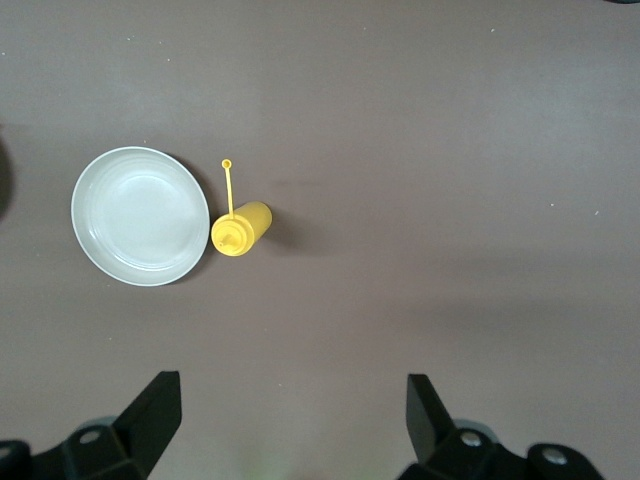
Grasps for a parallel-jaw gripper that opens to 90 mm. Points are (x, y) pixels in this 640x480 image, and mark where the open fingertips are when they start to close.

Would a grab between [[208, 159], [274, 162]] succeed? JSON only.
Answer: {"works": false, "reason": "off_balance"}

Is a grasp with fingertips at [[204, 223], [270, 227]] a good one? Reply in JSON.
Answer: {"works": true}

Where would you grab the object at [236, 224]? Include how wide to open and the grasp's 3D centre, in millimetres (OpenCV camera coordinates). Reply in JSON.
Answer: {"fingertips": [[207, 219], [270, 238]], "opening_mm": 75, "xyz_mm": [-95, -14, 440]}

